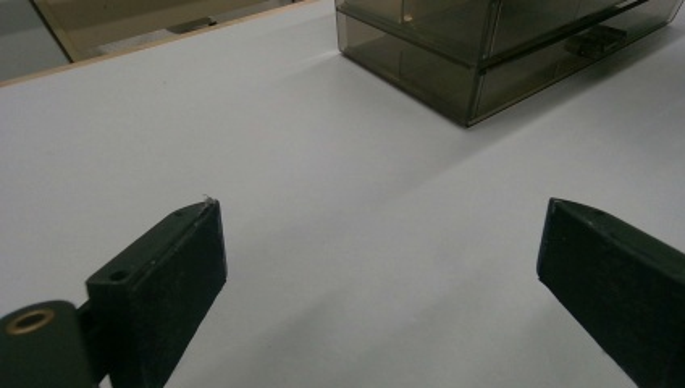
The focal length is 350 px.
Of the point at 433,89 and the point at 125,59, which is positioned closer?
the point at 433,89

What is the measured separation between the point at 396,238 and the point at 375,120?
8.9cm

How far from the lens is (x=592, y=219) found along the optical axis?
7.9 cm

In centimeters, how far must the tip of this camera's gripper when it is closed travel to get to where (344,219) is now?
4.6

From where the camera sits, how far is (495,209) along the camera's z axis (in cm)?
15.7

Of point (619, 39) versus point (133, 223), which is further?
point (619, 39)

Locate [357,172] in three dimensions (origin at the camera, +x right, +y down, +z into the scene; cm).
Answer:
(0.8, -1.1, 18.0)

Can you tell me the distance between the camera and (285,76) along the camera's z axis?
0.849 ft

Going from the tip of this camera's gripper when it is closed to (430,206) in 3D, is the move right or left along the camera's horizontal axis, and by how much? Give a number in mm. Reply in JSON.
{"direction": "right", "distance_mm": 31}

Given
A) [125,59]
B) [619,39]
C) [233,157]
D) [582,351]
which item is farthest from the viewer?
[125,59]

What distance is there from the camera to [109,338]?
6.0 centimetres

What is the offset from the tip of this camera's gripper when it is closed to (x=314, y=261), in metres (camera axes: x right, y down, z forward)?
(-0.021, 0.020, 0.031)

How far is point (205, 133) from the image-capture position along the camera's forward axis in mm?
214

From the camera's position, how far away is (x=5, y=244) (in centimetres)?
16.1

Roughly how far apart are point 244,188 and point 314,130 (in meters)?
0.058

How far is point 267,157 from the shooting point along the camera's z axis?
0.194 meters

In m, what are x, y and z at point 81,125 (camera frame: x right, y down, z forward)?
(-0.173, -0.046, 0.231)

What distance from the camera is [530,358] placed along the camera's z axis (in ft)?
0.370

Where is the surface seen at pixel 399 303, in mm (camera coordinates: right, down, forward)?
(21, 40, 129)

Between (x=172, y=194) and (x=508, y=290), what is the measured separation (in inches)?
6.29

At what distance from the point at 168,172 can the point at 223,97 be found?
3.02 inches

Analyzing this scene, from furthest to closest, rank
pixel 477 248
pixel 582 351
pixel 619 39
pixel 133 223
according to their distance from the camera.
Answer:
pixel 619 39 → pixel 133 223 → pixel 477 248 → pixel 582 351

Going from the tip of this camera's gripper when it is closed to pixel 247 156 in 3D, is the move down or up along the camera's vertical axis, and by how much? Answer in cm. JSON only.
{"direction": "up", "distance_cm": 2.9}

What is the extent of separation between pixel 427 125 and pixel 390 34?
0.205 feet

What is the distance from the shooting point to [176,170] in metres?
0.191

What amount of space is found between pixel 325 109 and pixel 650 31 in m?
0.261

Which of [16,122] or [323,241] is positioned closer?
[323,241]
